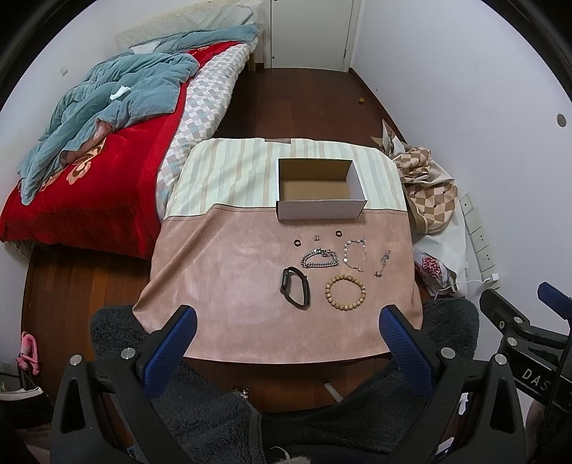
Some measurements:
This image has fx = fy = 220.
* **the spot at (352, 122) to the spot at (262, 397) depth separation:** 70.0 cm
* **distance camera to the spot at (239, 107):** 141.7 cm
* **the spot at (156, 186) camera distance:** 46.9 cm
* **depth to the spot at (133, 299):** 78.4 cm
